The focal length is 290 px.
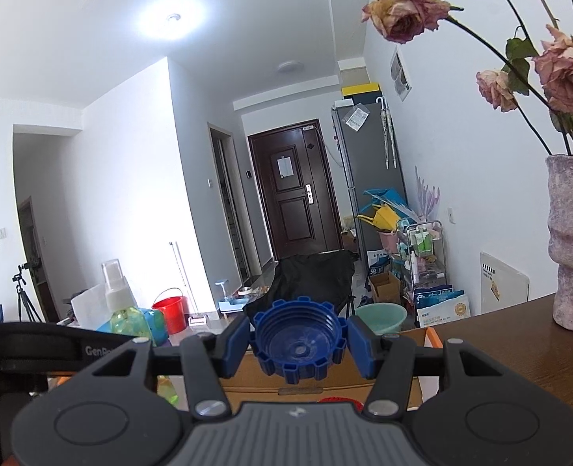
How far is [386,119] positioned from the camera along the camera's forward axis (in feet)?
8.513

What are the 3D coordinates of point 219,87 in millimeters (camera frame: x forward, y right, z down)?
(3647, -935, -2021)

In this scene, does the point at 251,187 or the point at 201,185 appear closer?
the point at 201,185

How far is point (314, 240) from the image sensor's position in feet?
15.226

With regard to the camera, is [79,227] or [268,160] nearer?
[79,227]

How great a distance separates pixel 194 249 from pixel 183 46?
6.708 feet

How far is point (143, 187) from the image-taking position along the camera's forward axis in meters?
2.639

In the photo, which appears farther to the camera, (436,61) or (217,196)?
(217,196)

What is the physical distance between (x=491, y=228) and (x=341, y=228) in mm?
3481

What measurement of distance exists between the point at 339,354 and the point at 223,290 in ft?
9.164

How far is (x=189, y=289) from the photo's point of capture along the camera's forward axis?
2.705 meters

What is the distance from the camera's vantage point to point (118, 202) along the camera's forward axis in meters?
2.719

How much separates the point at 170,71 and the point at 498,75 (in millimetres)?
3022

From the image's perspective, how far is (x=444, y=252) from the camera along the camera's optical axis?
67.00 inches

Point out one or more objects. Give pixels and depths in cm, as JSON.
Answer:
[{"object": "blue ridged plastic cap", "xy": [300, 343], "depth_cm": 13.6}]

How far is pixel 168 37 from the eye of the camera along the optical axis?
6.983 ft

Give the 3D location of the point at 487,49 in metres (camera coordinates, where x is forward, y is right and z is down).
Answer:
(0.674, 0.669, -0.646)

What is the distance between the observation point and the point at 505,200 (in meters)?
0.863
